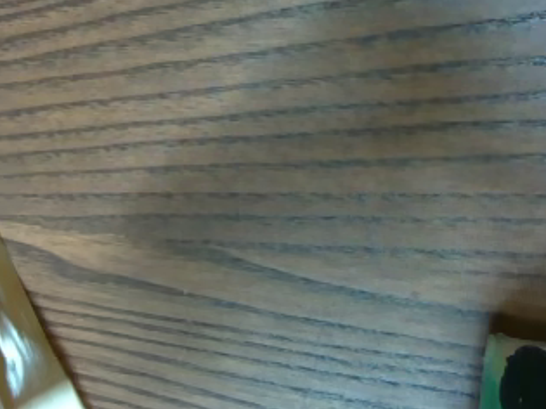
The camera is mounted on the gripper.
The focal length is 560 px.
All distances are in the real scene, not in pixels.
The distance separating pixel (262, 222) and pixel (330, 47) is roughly 2 in.
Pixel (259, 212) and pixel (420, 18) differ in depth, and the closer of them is pixel (420, 18).
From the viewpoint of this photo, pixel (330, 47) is 5 in away.
